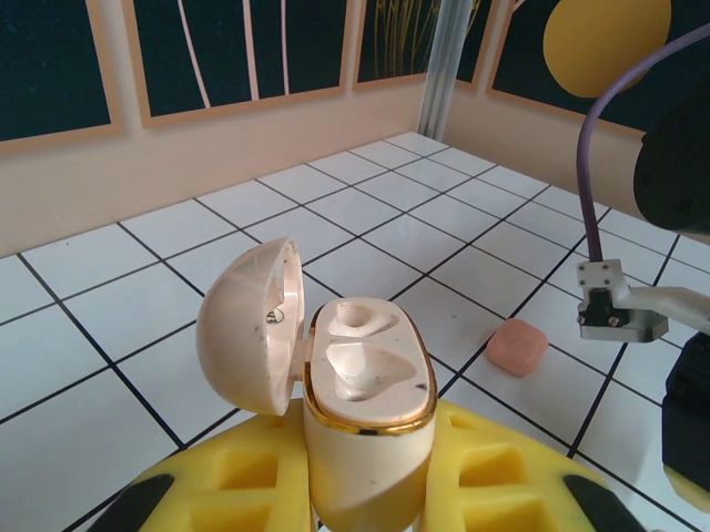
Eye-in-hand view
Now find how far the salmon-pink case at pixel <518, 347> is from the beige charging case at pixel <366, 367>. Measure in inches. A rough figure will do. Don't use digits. Thirteen inches.
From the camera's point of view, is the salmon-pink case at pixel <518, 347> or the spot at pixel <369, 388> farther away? The salmon-pink case at pixel <518, 347>.
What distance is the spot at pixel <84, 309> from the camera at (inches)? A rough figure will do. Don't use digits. Fifteen inches.
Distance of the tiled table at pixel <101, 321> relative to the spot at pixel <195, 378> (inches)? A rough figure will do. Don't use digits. Four inches.
